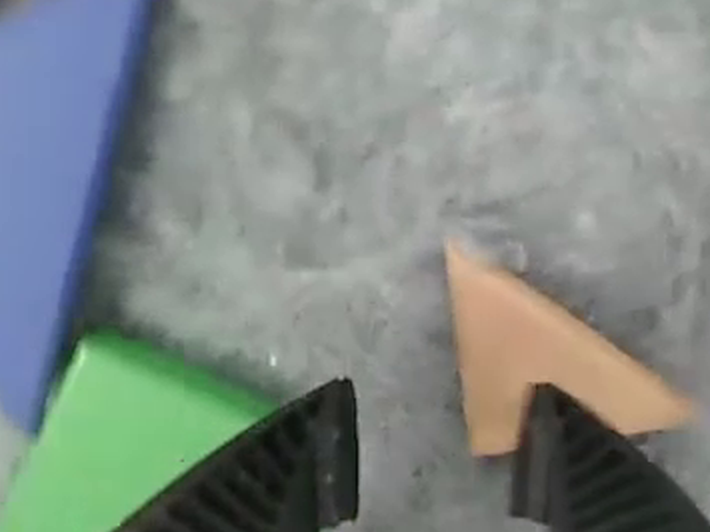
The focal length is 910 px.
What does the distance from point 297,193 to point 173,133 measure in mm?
18

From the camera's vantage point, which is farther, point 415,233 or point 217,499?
point 415,233

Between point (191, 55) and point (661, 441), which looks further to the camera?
point (661, 441)

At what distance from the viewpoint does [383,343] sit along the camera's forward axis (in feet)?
0.433

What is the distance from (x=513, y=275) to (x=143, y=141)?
0.054 m

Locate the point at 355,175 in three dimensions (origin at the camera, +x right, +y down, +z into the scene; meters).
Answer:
(0.000, -0.012, 0.123)

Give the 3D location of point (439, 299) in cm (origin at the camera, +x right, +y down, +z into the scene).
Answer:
(1.2, 0.5, 13.0)

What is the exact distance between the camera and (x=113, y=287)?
0.419 feet

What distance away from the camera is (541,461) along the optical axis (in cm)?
11.3

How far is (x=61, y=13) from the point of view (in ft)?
0.352

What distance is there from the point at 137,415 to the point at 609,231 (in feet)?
0.231

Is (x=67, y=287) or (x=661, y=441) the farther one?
(x=661, y=441)

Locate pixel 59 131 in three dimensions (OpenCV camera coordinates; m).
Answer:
(-0.036, -0.016, 0.112)

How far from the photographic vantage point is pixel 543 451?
11.4cm

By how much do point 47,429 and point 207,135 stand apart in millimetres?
46

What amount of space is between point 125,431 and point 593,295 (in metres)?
0.069

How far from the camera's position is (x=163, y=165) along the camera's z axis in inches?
4.80

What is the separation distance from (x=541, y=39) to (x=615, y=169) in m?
0.021

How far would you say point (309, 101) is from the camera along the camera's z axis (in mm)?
120

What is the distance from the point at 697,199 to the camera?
4.97 inches

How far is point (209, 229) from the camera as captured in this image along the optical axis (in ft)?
0.411
